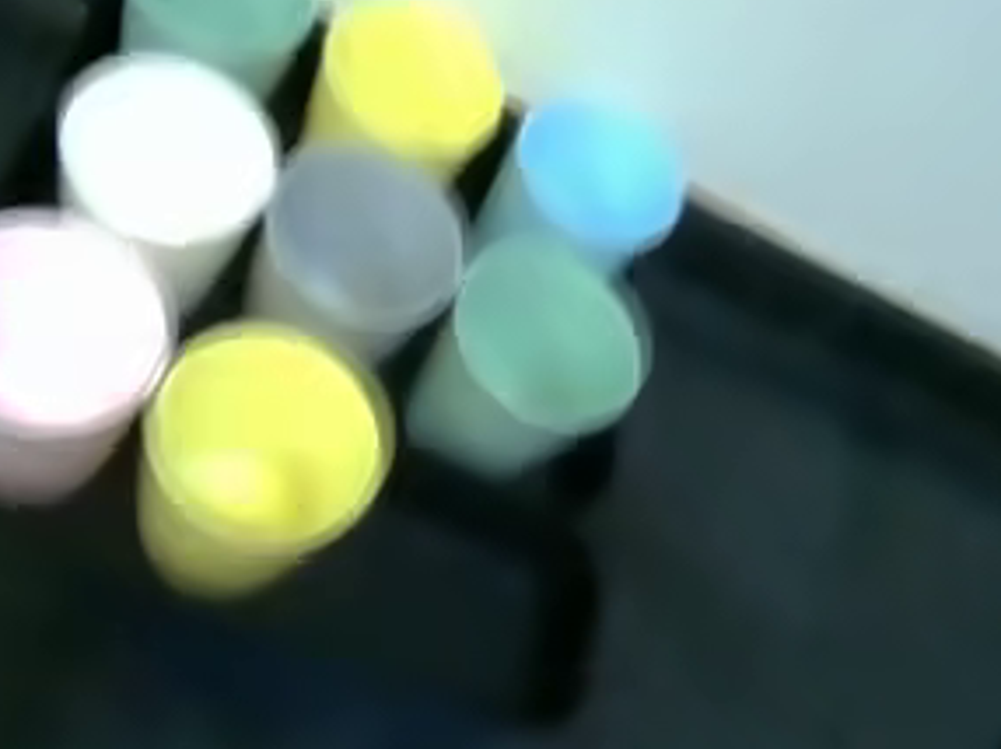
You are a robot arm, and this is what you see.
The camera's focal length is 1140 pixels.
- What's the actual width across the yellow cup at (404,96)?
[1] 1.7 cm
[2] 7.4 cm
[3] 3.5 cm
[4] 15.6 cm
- [2] 7.4 cm
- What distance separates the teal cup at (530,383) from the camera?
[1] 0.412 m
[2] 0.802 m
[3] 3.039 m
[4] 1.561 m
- [1] 0.412 m
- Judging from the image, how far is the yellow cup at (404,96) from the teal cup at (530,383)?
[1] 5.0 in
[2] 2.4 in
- [1] 5.0 in
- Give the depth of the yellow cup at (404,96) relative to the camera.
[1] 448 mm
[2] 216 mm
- [1] 448 mm
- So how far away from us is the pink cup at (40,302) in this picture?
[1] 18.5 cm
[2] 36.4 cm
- [2] 36.4 cm
